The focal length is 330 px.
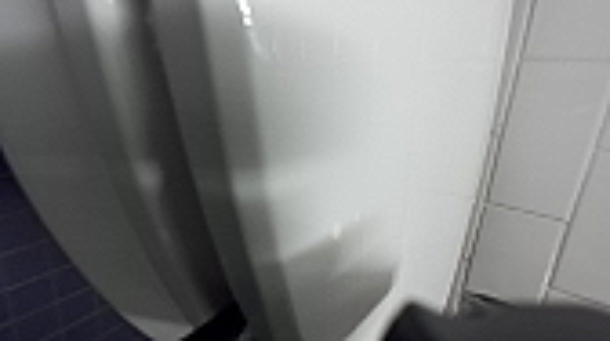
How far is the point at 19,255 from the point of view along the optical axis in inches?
15.45

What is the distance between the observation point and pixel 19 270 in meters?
0.391

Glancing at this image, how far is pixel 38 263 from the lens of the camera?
0.406 metres

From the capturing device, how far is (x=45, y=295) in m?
0.411

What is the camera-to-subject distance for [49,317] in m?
0.416

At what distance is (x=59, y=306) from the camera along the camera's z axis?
1.397 ft

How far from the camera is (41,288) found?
0.407 meters
